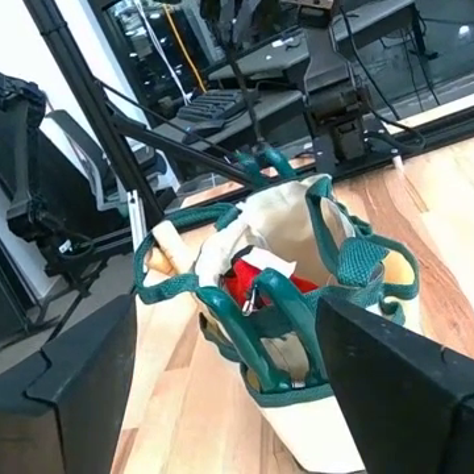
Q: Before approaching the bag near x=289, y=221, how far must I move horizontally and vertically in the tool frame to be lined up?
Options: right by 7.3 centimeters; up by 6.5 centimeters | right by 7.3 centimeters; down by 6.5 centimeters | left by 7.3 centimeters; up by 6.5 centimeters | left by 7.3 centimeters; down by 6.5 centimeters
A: right by 7.3 centimeters; down by 6.5 centimeters
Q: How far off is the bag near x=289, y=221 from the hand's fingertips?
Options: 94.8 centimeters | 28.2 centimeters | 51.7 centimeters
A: 28.2 centimeters
